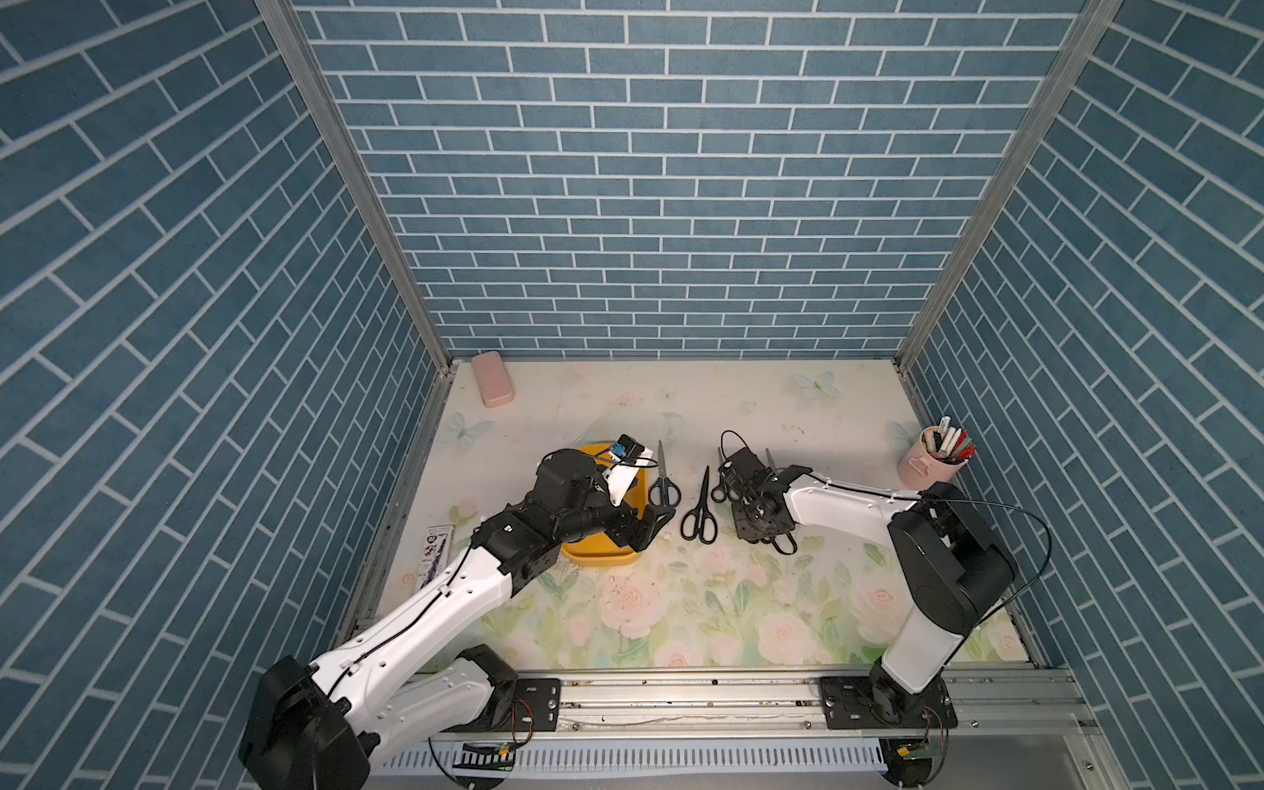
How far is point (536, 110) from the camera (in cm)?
82.2
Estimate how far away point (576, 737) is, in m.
0.73
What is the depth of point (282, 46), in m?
0.73
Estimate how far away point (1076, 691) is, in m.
0.77
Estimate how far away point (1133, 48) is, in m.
0.68
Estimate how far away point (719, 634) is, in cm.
82.6
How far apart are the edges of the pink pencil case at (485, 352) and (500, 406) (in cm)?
17.1
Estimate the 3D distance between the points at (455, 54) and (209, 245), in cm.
45.4
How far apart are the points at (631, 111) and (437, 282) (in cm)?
56.9
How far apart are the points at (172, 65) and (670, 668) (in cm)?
103.5
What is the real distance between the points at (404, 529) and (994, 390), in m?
1.19
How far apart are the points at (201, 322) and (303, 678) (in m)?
0.46
